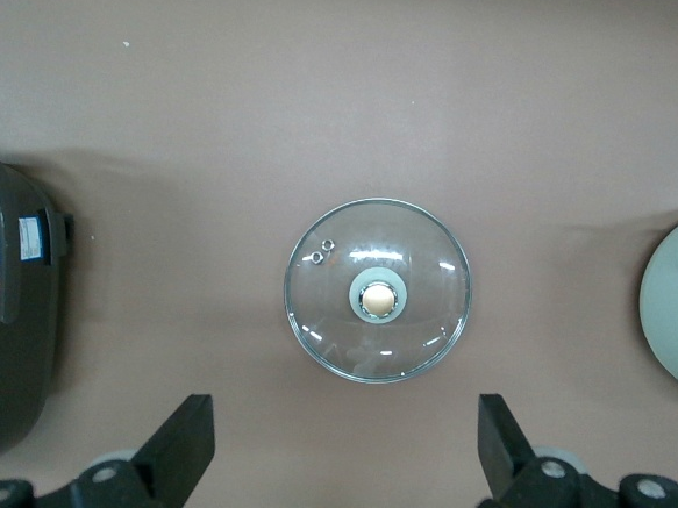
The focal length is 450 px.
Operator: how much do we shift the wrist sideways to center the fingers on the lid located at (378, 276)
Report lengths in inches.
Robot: Best guess: 0.5 in right.
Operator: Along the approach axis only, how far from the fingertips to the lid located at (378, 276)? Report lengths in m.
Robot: I'd say 0.410 m.
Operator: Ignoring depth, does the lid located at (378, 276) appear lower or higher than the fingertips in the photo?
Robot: The lid located at (378, 276) is higher in the photo.
